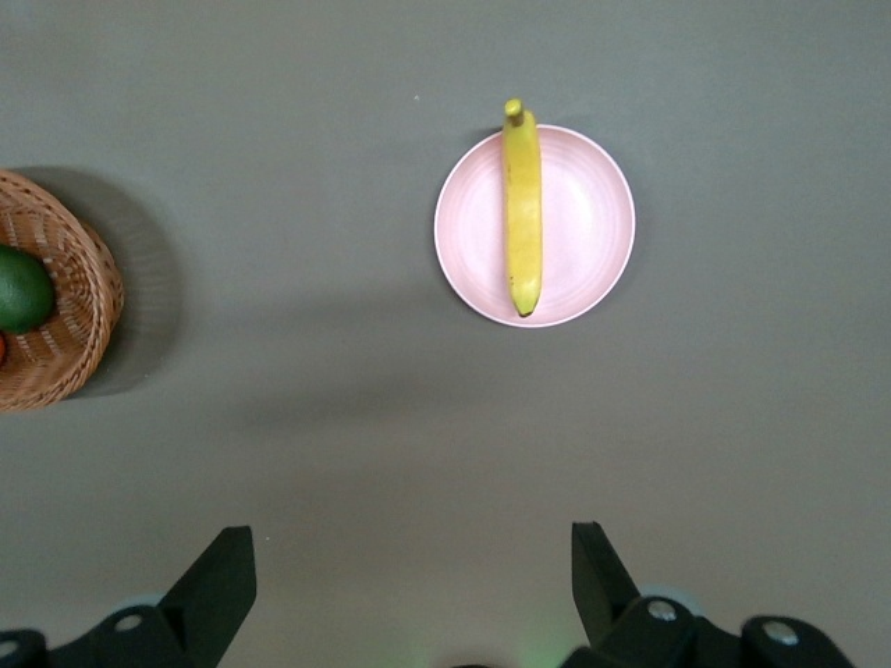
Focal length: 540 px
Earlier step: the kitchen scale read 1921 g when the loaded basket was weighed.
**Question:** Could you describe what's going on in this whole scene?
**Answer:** A yellow banana lies across a round pink plate on a plain grey surface. At the left edge, a brown woven basket holds a dark green, rounded item and a bit of something red. Two black gripper fingers reach in from the bottom of the view.

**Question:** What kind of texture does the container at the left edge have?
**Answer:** It has a woven, wicker-like texture with a braided rim.

**Question:** Estimate the actual length of the banana located at (521, 208). In cm, please.
**Answer:** 20 cm.

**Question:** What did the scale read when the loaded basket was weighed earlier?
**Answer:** 1921 g

**Question:** From the pink plate located at (592, 221), how far is the banana located at (521, 208)? In cm, please.
**Answer:** About 9 cm apart.

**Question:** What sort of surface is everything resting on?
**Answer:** A plain grey surface

**Question:** Give your best guess for how wide the banana located at (521, 208) is. In cm, please.
**Answer:** 3 cm, roughly.

